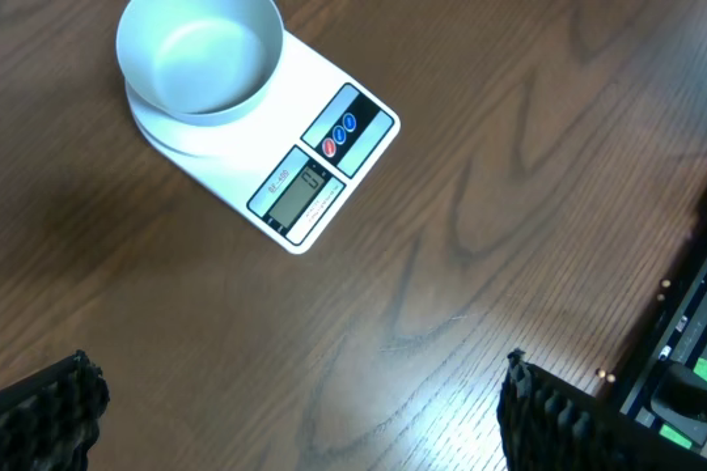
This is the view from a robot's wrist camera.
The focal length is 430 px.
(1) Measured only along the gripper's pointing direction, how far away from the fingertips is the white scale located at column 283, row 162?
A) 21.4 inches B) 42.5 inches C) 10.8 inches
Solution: C
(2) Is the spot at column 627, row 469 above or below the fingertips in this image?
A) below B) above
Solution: A
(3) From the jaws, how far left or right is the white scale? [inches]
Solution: 0.7 inches left
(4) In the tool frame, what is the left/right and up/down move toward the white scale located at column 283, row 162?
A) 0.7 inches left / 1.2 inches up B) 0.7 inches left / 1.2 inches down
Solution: B
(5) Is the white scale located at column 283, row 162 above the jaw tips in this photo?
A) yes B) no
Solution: A
